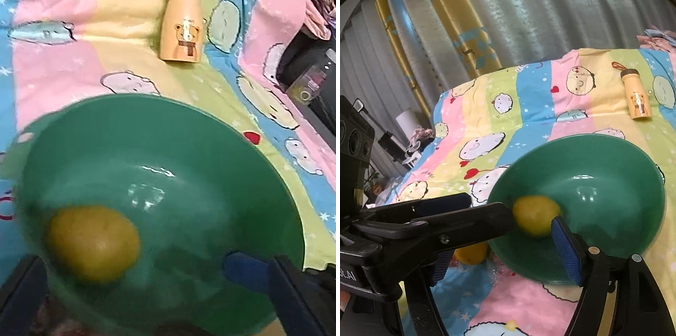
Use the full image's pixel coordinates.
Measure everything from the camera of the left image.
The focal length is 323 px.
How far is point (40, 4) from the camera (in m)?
0.406
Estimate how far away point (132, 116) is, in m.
0.276
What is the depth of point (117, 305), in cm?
21.3
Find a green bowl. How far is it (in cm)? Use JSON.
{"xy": [264, 198], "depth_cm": 26.9}
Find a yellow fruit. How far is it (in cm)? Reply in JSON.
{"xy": [94, 245], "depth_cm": 19.0}
